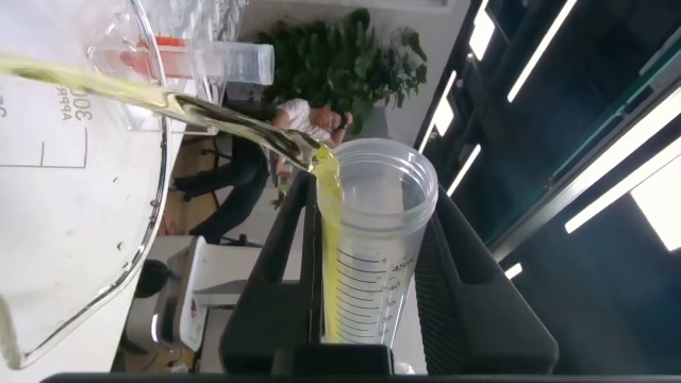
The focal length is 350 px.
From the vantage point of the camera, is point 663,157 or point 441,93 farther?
point 441,93

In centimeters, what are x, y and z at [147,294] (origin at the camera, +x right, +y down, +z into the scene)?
(-93.7, 48.7, 169.0)

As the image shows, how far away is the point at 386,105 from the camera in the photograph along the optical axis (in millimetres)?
3568

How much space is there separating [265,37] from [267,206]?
61.09 inches

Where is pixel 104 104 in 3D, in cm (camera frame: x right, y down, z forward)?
(-17.9, -7.0, 26.3)

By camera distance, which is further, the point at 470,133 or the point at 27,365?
the point at 470,133

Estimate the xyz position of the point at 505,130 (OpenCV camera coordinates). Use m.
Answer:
(1.915, -0.739, 3.905)

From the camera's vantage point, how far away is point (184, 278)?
69.74 inches

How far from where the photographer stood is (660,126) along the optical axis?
220.8cm

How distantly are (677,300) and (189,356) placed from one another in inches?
141.42

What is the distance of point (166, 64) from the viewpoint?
26.8 centimetres

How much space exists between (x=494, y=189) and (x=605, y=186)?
1435 millimetres

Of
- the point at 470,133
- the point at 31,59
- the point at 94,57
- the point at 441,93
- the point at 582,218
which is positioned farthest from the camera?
the point at 470,133

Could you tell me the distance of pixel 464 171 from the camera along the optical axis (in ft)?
15.473

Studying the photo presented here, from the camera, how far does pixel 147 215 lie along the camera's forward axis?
33.6 centimetres

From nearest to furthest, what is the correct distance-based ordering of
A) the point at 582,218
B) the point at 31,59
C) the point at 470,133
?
the point at 31,59 < the point at 582,218 < the point at 470,133

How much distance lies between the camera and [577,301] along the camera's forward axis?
3.254m

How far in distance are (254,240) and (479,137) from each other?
9.926 ft

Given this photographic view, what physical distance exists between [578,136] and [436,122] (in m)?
1.842

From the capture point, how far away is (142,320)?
1.626m

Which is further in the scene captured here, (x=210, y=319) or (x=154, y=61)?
(x=210, y=319)

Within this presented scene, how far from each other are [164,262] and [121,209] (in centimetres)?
172.4

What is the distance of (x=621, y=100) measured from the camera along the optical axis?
2.422m
